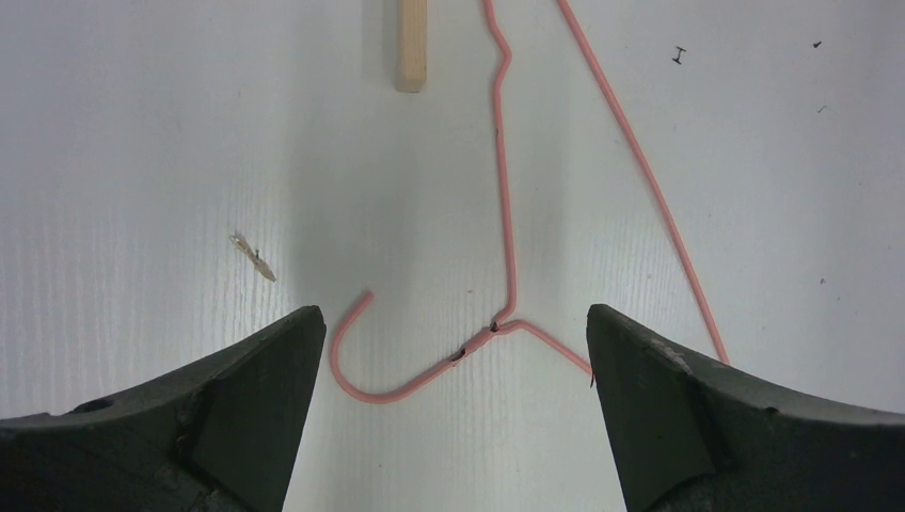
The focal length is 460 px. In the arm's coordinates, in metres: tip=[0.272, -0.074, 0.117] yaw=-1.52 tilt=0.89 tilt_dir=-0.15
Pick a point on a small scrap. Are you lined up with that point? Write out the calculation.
Small scrap: at (237, 239)
Spot straight below the gripper: (407, 288)
Offset right in the picture ~ -0.087 m
Offset up in the picture ~ 0.027 m
Picture right, in the arm's axes = (cos(yaw), sin(yaw)) = (cos(-1.52), sin(-1.52)) = (0.051, -0.999)
Picture up, in the arm's axes = (-sin(yaw), cos(yaw)) = (0.999, 0.051)
Move = offset right * picture right + offset up * picture up = -0.087 * (0.051, -0.999) + 0.027 * (0.999, 0.051) = (0.023, 0.088) m
New position = tip + move = (0.272, -0.074) + (0.023, 0.088) = (0.295, 0.014) m
Length of the move = sqrt(0.023**2 + 0.088**2) = 0.091 m
Lined up (within 0.02 m)? 0.091 >= 0.02, so no
